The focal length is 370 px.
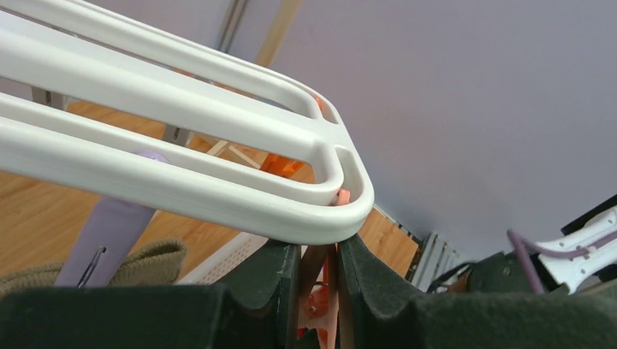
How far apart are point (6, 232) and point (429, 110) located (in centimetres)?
75.8

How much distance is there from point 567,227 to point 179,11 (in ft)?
2.671

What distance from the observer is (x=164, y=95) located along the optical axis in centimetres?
12.9

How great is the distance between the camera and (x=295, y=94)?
0.183 metres

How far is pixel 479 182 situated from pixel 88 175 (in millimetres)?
838

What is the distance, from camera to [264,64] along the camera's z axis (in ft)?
2.056

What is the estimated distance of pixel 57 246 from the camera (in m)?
0.524

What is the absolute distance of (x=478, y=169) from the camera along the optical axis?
79.4 centimetres

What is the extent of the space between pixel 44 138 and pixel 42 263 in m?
0.526

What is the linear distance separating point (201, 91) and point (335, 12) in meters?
0.735

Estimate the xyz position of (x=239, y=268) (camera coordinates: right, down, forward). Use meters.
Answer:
(-0.017, 0.023, 0.092)

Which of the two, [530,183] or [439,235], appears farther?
[439,235]

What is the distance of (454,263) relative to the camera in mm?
898

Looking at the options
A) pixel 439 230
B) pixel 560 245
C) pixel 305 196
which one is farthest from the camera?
pixel 439 230

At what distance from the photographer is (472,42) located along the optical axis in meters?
0.688

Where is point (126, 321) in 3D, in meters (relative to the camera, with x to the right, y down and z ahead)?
(-0.016, 0.013, 0.033)

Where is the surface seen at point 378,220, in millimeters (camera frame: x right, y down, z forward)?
(166, 108, 869)

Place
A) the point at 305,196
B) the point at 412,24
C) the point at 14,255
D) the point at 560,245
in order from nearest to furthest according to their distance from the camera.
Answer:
the point at 305,196 < the point at 560,245 < the point at 14,255 < the point at 412,24

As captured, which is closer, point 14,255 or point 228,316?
point 228,316

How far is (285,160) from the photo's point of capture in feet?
0.504

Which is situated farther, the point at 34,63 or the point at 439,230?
the point at 439,230

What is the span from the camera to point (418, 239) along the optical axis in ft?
3.075

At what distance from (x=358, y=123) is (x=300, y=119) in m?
0.752
